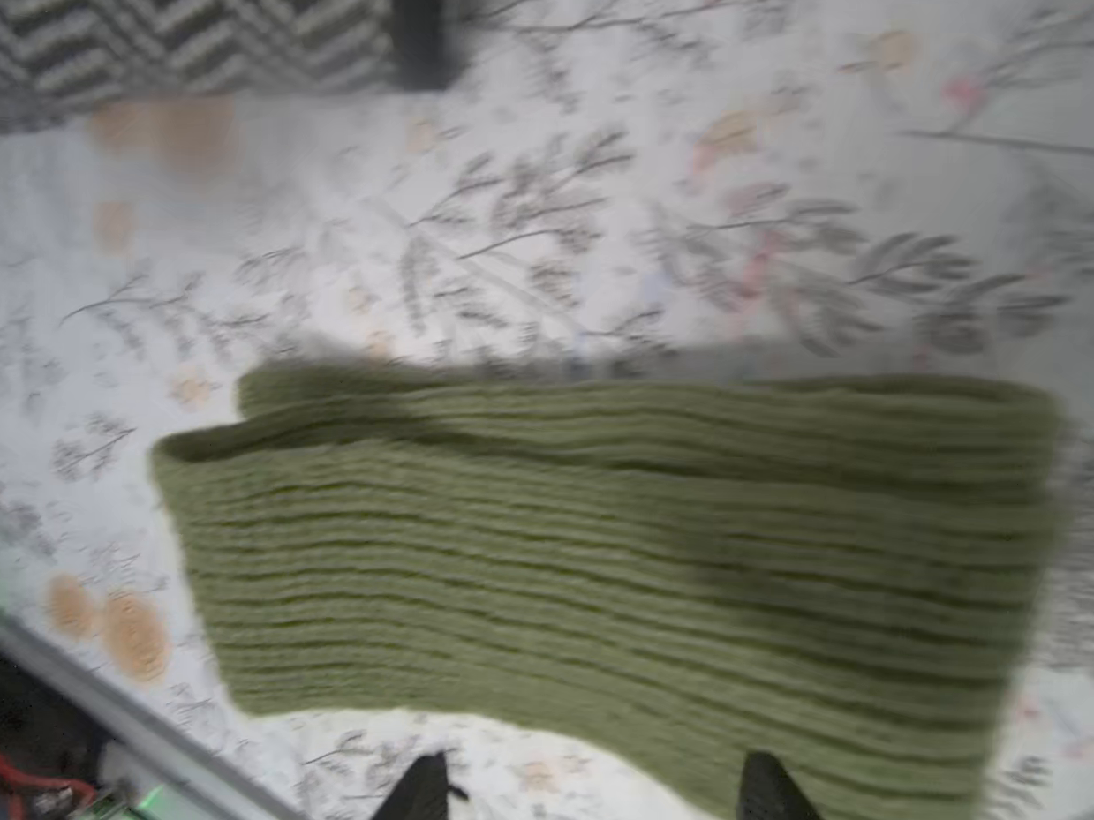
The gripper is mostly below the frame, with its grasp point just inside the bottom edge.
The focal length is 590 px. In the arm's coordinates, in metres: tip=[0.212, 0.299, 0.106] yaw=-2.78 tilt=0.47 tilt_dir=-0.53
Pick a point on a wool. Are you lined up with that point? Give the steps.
Wool: pixel (686, 575)
Going straight down, the gripper lands at: (669, 634)
Offset right in the image ≈ 0.004 m
Offset up in the image ≈ 0.014 m
Image right, in the arm's axes = (cos(yaw), sin(yaw)) = (cos(-2.78), sin(-2.78)) = (-0.935, -0.354)
Image up, in the arm's axes = (-sin(yaw), cos(yaw)) = (0.354, -0.935)
Move = offset right × image right + offset up × image up = 0.004 × (-0.935, -0.354) + 0.014 × (0.354, -0.935) = (0.001, -0.015) m
New position = tip + move = (0.212, 0.299) + (0.001, -0.015) = (0.213, 0.284) m
Length of the move = √(0.001² + (-0.015)²) = 0.015 m
Lined up (within 0.02 m)? 0.015 < 0.02, so yes
